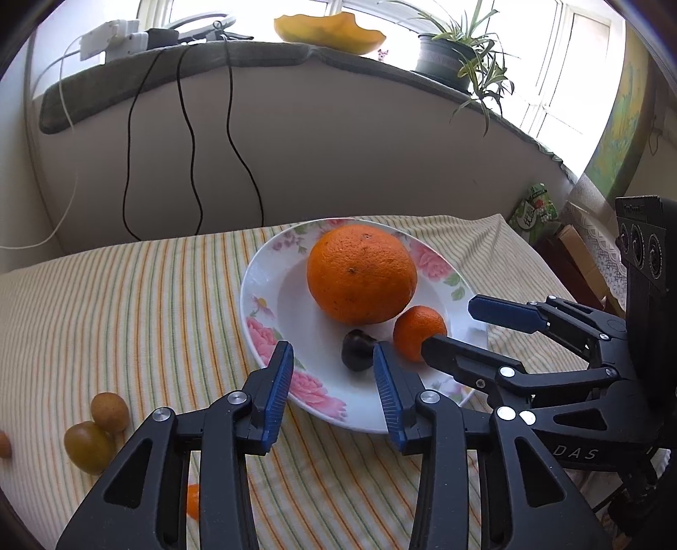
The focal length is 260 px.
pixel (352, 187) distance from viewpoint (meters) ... 0.44
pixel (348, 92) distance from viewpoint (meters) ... 0.31
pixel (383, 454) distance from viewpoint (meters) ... 0.13
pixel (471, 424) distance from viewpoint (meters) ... 0.07
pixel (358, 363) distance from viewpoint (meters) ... 0.15
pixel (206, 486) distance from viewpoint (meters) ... 0.04
